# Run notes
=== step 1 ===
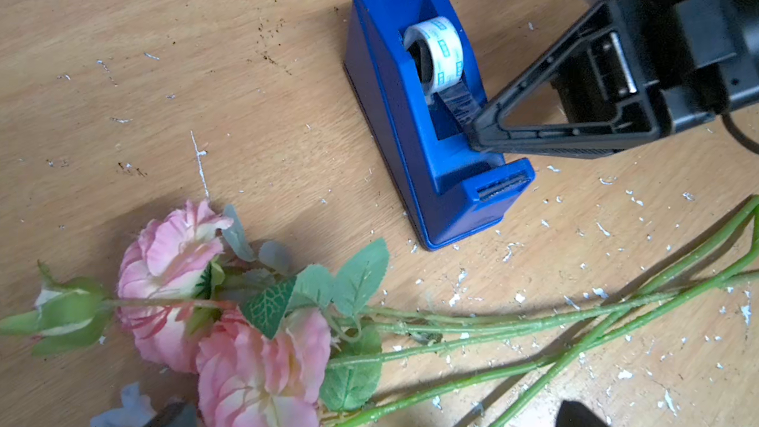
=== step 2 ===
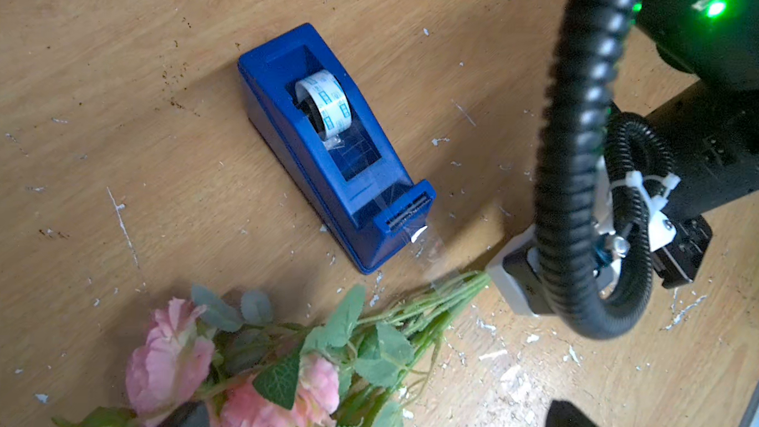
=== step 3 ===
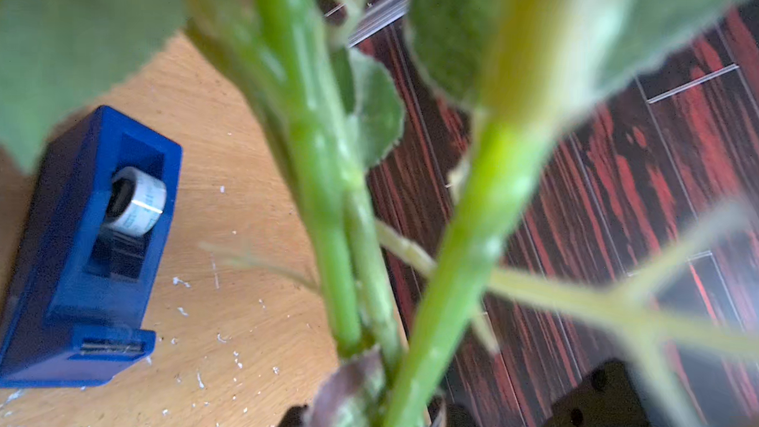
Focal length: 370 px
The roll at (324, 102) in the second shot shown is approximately 2.6 cm in width.
